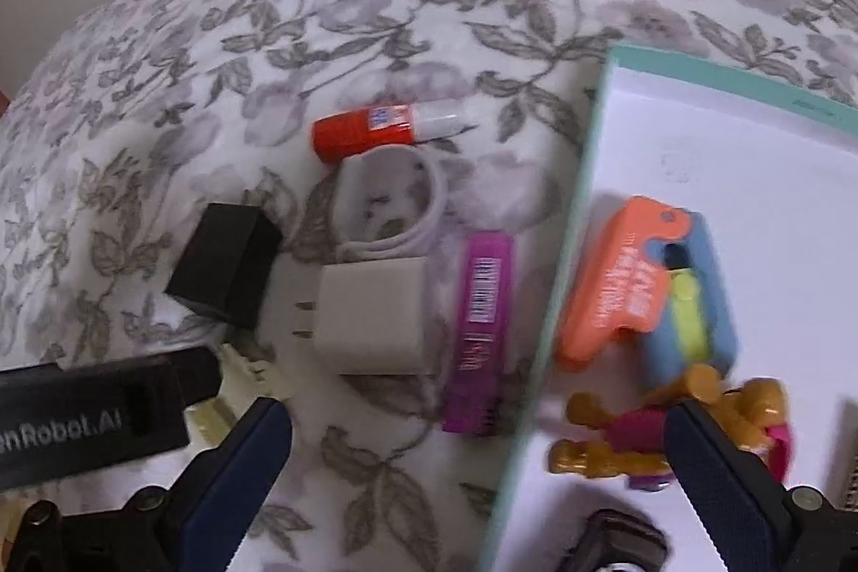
1. Would a gripper nudging the orange-and-blue toy straight to the image's vertical midline push it right or left?
left
2. To stop the purple tube from being pushed sideways into the orange-and-blue toy, which side of the purple tube should a stopper go on, right or left, as the camera sees it?
right
3. Would turning the camera to the left make the black box at [226, 274] drift toward the edge of the frame?
no
